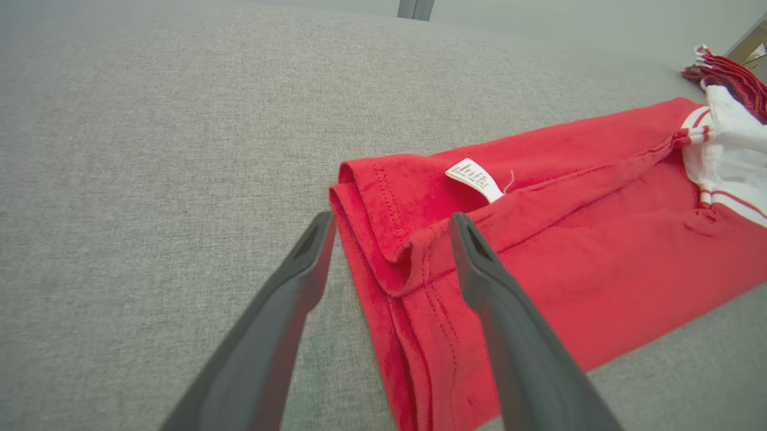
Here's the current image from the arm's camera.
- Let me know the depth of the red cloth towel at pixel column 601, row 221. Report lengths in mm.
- 199 millimetres
